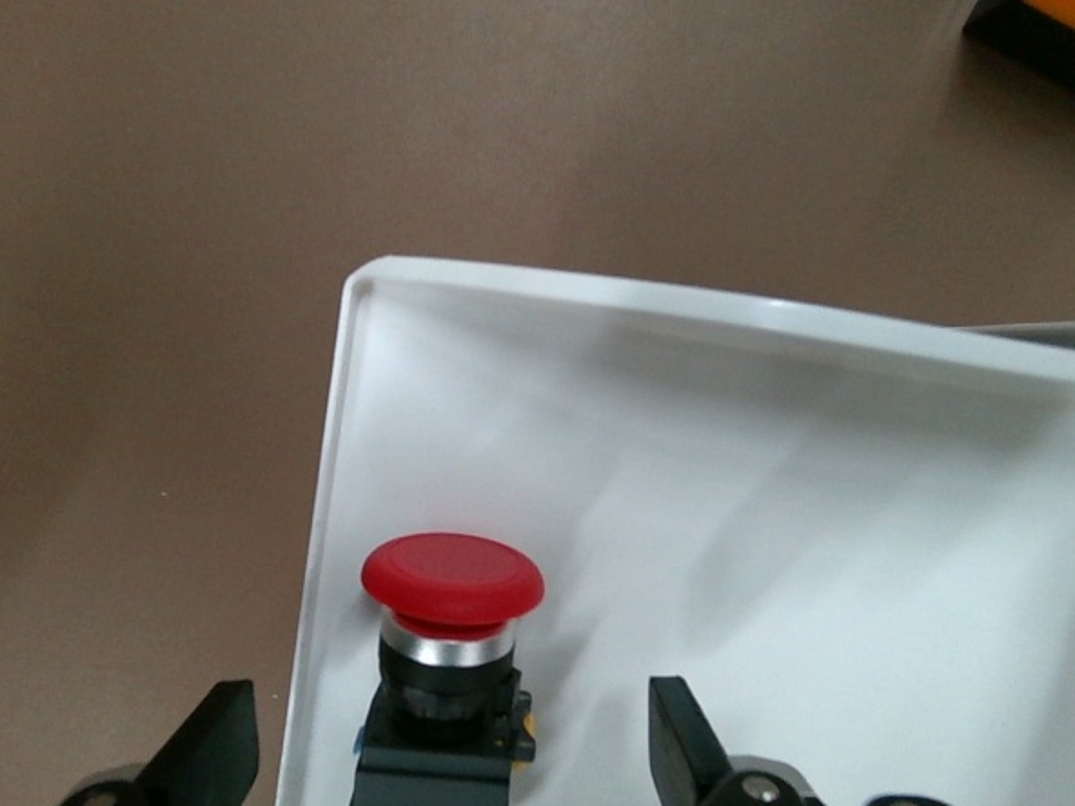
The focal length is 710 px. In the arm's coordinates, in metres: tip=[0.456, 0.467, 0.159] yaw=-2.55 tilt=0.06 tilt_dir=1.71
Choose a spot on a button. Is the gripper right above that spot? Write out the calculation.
Button: at (449, 674)
Spot straight below the gripper: (451, 694)
Error right in the image ≈ 0.001 m
Error up in the image ≈ 0.015 m
Image right, in the arm's axes = (cos(yaw), sin(yaw)) = (cos(-2.55), sin(-2.55)) = (-0.830, -0.558)
Image up, in the arm's axes = (-sin(yaw), cos(yaw)) = (0.558, -0.830)
Move = error right × image right + error up × image up = 0.001 × (-0.830, -0.558) + 0.015 × (0.558, -0.830) = (0.008, -0.013) m
Target = tip + move = (0.456, 0.467) + (0.008, -0.013) = (0.464, 0.454) m
Distance to move = √(0.008² + (-0.013)²) = 0.015 m
Lined up (within 0.02 m)? 0.015 < 0.02, so yes
